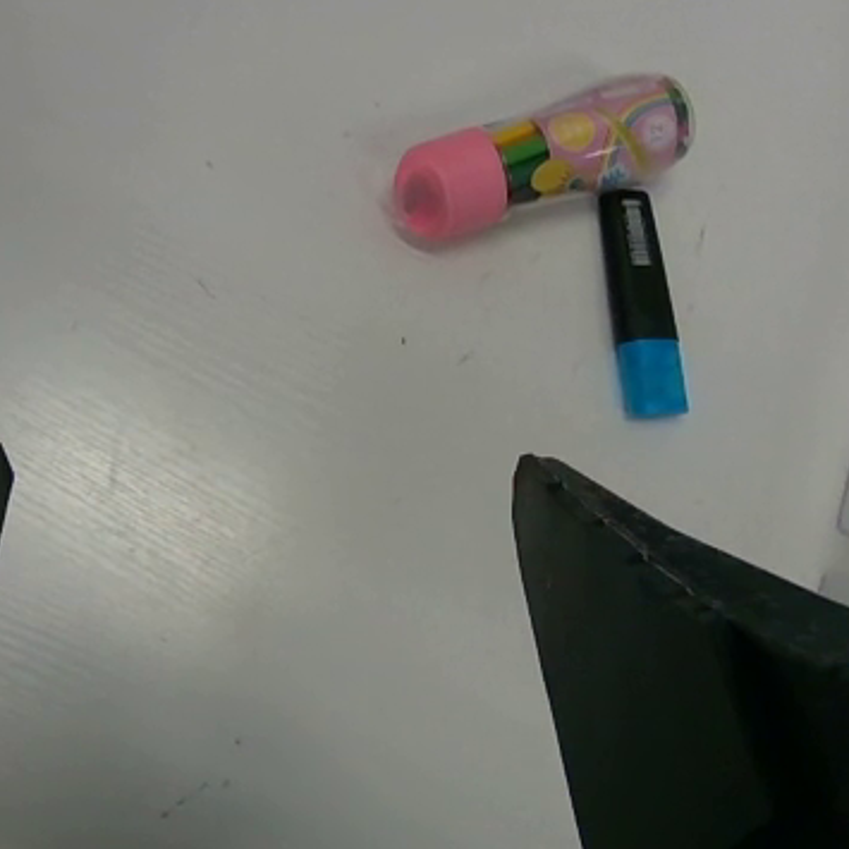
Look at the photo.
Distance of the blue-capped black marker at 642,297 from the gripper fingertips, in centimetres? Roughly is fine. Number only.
31
